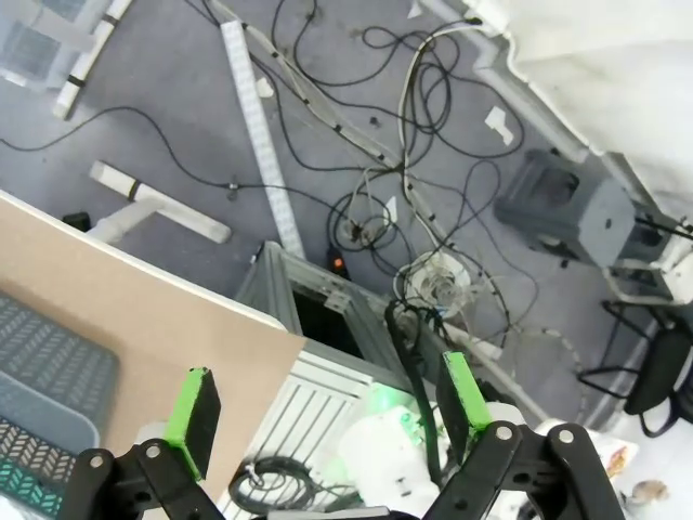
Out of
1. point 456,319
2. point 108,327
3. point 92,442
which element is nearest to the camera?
point 108,327

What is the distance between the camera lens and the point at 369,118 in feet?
4.045

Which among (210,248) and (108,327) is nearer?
(108,327)

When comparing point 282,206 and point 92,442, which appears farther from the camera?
point 282,206

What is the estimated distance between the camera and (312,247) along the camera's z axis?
1.325 meters

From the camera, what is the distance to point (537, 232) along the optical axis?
4.246ft

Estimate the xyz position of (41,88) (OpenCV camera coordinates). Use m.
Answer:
(-0.931, -0.562, 0.843)

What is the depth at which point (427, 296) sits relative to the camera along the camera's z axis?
1442 millimetres

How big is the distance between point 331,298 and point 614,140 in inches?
46.13

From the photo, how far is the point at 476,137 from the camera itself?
52.68 inches

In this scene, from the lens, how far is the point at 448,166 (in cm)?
134.8

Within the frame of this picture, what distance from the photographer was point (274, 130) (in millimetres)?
1178

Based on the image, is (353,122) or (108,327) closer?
(108,327)

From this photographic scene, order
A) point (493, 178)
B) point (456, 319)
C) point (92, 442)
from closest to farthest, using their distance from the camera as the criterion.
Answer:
point (92, 442), point (493, 178), point (456, 319)

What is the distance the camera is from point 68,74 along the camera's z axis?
0.920m

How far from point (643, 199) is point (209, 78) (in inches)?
80.05

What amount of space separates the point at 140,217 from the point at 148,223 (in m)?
0.167

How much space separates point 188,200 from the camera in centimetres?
118.5

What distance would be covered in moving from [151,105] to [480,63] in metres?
1.143

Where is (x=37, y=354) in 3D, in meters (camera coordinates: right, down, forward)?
(-0.310, 0.083, 0.303)

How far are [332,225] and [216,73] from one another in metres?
0.637

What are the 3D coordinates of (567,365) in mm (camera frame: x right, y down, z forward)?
(1186, 500, 1844)

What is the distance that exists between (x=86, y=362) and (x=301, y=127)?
3.355 ft
